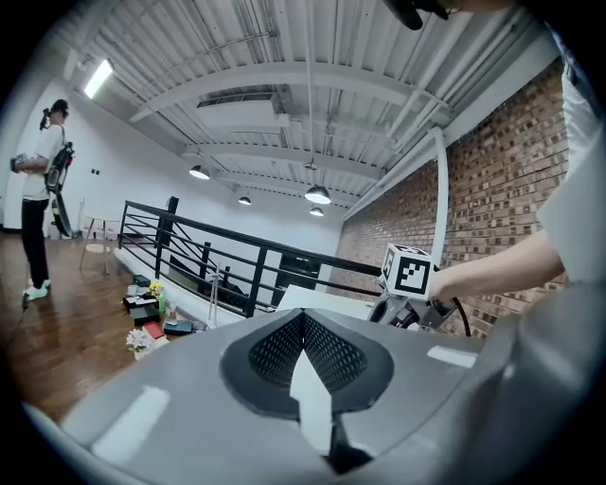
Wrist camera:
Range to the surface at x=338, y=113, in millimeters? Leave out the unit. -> 1686
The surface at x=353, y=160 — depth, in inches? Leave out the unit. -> 109.5
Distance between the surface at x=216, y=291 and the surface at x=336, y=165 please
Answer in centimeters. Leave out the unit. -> 300.6
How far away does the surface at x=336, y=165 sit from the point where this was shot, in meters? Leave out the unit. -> 2.778
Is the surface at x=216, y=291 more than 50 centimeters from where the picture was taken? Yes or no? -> yes
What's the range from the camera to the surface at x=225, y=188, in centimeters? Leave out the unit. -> 552.7
